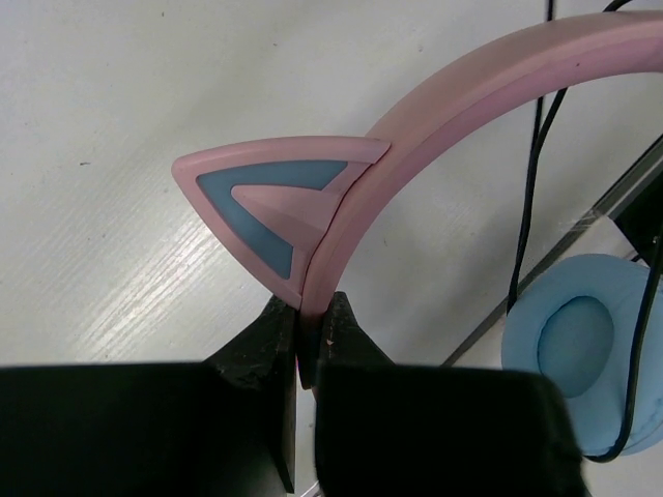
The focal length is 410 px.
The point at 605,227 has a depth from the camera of 34.4 cm.
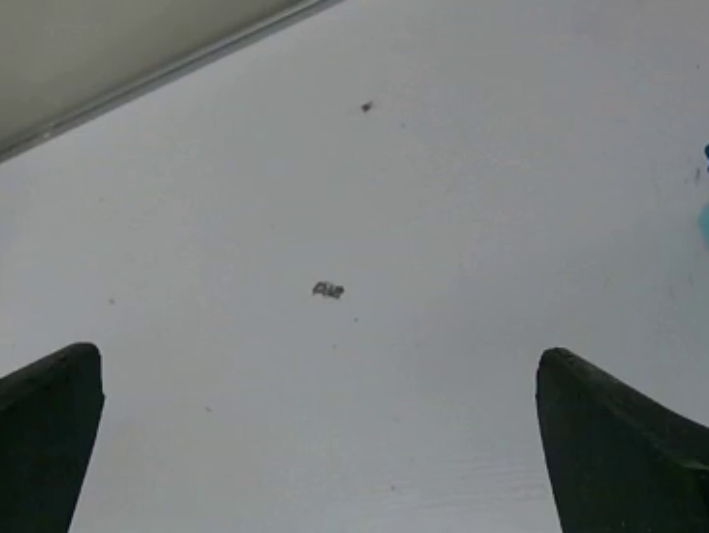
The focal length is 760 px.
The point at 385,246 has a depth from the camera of 55.7 cm.
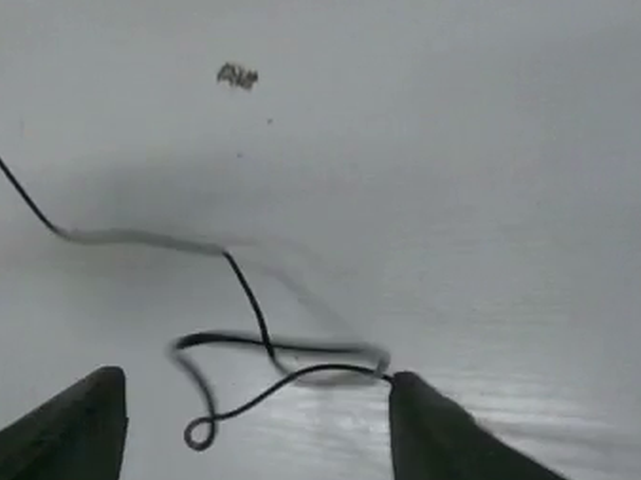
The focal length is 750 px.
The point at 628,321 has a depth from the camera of 27.1 cm.
